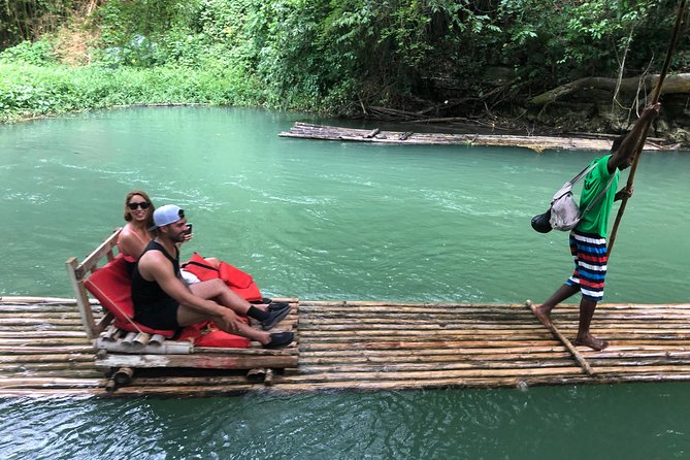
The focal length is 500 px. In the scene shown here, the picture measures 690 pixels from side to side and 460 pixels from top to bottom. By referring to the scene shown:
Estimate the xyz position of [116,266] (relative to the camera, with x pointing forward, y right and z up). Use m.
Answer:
(3.28, -1.52, -0.24)

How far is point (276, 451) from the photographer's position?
292 centimetres

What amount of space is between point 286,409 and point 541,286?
11.0 feet

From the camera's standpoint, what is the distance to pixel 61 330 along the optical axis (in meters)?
3.70

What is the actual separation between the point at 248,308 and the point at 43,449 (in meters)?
1.42

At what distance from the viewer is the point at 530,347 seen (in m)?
3.73

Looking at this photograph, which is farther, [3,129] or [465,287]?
[3,129]

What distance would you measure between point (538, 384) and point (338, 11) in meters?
12.9

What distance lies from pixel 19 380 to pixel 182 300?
120cm

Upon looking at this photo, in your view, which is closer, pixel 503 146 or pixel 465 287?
pixel 465 287

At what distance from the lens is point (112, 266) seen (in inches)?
129

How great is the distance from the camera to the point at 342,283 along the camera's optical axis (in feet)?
17.4

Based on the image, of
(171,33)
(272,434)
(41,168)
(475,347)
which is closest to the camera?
(272,434)

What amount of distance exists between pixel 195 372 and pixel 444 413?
166 centimetres

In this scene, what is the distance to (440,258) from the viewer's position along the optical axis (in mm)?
6004

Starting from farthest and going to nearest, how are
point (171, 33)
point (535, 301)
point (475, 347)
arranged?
point (171, 33) → point (535, 301) → point (475, 347)

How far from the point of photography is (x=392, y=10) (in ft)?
44.7

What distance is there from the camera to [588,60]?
1438 cm

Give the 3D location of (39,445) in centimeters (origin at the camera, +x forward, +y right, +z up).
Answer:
(287, -177, -125)

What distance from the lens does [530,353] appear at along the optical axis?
12.0 ft

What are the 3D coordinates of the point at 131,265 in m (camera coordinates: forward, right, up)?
(3.32, -1.43, -0.24)

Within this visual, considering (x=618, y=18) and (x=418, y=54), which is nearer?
(x=618, y=18)

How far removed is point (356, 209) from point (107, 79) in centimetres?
1444
